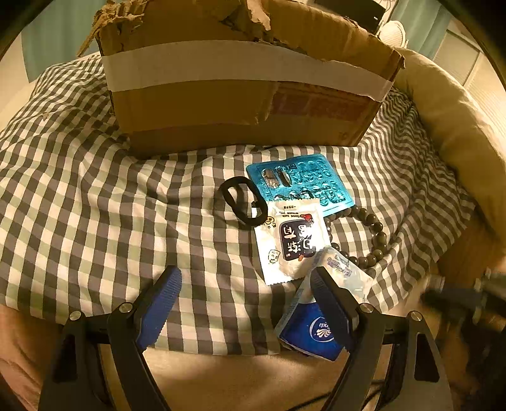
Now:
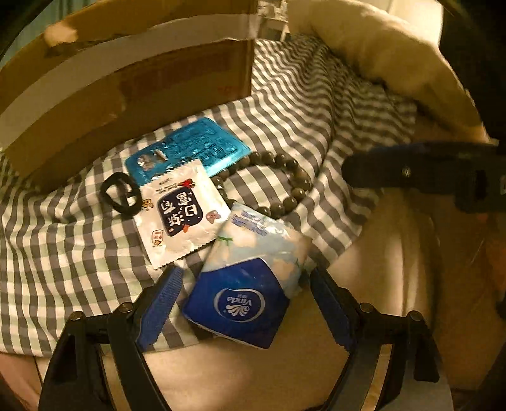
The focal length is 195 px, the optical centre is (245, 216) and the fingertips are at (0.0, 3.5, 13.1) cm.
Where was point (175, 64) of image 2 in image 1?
[323, 100]
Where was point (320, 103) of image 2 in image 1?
[405, 174]
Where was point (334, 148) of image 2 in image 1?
[408, 221]
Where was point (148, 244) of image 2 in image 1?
[264, 260]
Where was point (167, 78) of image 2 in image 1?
[311, 108]
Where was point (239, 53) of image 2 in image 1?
[368, 111]
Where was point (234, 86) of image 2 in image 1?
[350, 135]
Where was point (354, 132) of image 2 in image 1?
[424, 211]
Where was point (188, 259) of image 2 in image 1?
[294, 284]
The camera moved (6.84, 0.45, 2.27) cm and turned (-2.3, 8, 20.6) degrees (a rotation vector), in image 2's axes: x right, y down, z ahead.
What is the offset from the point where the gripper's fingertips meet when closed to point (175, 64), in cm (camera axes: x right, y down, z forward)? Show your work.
In image 1: (323, 100)
Lens distortion: too large to triangulate
Depth ≈ 12.2 cm
Right of the camera ≈ -6.0 cm
Down from the camera ≈ -13.0 cm
From the fingertips = (right, down, depth) - fingertips = (-6.0, -13.0, 12.2) - (0.0, 3.5, 13.1) = (-6.0, -16.5, -0.9) cm
If I closed now, would that point be between the fingertips? no
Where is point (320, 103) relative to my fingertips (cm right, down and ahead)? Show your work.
In image 1: (405, 174)
Lens distortion: too large to triangulate
Depth ≈ 20.7 cm
Right of the camera ≈ 9.7 cm
Down from the camera ≈ -14.5 cm
From the fingertips = (right, down, depth) - fingertips = (9.7, -14.5, 20.7) - (0.0, 3.5, 13.1) = (9.7, -18.0, 7.6) cm
If I closed now, would that point be between the fingertips? no
